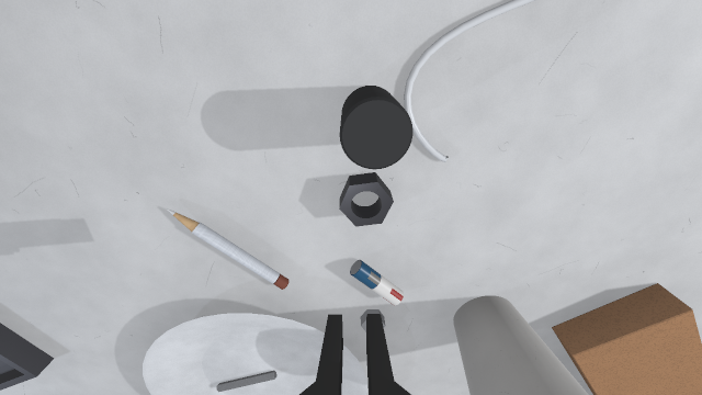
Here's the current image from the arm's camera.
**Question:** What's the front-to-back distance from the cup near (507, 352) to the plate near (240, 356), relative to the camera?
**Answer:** 3.2 in

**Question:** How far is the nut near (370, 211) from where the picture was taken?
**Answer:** 8.1 in

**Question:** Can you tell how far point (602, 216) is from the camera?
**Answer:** 8.6 in

